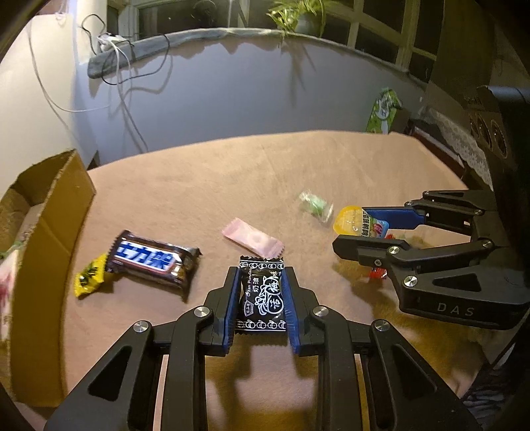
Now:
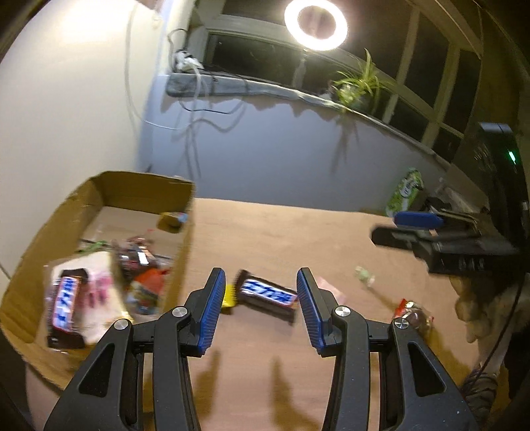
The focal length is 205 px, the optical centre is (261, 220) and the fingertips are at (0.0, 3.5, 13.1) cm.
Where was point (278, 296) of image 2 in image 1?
[153, 260]
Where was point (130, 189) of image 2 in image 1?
[40, 182]
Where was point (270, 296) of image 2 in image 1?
[143, 261]
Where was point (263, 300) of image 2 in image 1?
[136, 268]
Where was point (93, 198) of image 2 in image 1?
[18, 204]
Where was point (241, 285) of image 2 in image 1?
[115, 252]
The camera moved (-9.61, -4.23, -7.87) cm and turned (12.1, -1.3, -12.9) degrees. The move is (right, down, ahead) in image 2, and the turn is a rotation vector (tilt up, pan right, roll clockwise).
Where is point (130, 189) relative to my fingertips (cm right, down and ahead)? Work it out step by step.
In image 1: (40, 182)
Lens distortion: too large to triangulate
Depth by eye ≈ 24.8 cm
Right of the camera ≈ -18.8 cm
Down from the camera ≈ -4.4 cm
Offset = (right, down, depth) − fingertips = (-18.8, -4.4, 24.8) − (0.0, 3.5, 13.1) = (-18.8, -7.9, 11.7) cm
Between the fingers? no
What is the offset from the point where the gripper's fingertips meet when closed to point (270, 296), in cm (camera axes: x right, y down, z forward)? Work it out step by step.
In image 1: (143, 261)
Lens distortion: too large to triangulate
Depth by eye ≈ 19.8 cm
Right of the camera ≈ 1.0 cm
Down from the camera ≈ 7.8 cm
Offset = (right, down, depth) − fingertips = (1.0, 7.8, 19.8) − (0.0, 3.5, 13.1) = (1.0, 4.3, 6.7) cm
Between the fingers? no
